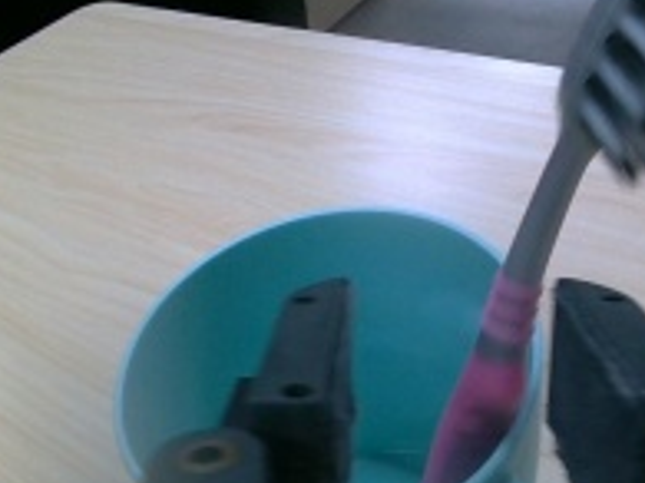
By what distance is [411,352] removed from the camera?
0.19m

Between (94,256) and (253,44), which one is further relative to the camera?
(253,44)

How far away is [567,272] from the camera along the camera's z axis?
0.28 m

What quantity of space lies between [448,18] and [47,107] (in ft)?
5.23

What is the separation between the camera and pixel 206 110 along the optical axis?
448 mm

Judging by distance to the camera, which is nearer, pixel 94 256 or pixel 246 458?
pixel 246 458

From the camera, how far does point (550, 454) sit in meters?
0.22

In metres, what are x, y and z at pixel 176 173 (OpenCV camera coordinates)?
(-0.078, -0.036, 0.402)

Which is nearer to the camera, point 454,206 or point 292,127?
point 454,206

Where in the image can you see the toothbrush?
(590, 147)

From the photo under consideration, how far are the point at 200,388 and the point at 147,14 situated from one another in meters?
0.48

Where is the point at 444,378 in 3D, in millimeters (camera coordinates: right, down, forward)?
(33, 37, 190)

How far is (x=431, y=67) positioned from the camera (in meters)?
0.43

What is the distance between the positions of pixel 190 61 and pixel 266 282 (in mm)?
358

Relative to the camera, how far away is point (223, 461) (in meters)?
0.07

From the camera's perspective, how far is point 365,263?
7.15 inches

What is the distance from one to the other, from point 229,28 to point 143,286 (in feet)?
0.86

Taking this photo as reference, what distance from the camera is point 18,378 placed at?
307mm
